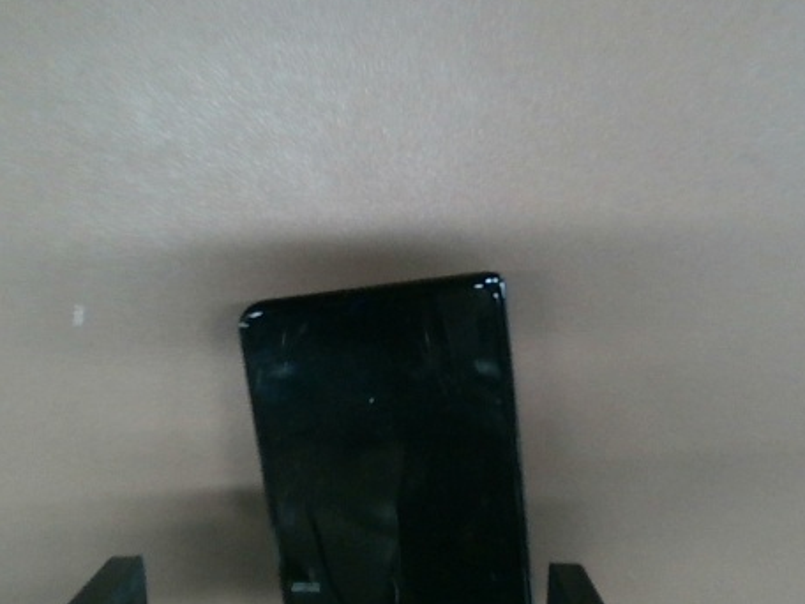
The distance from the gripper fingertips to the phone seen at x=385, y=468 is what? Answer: 3.1 centimeters
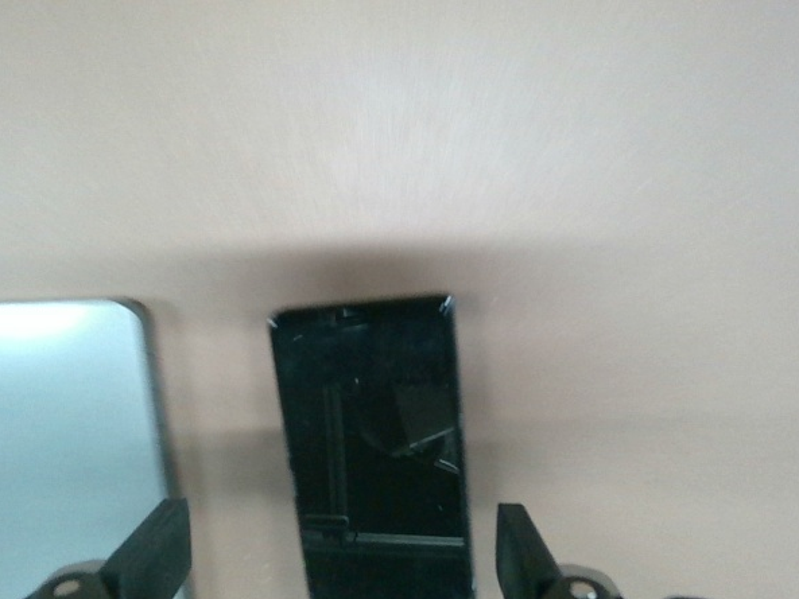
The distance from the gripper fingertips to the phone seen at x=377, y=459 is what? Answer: 4.1 centimeters
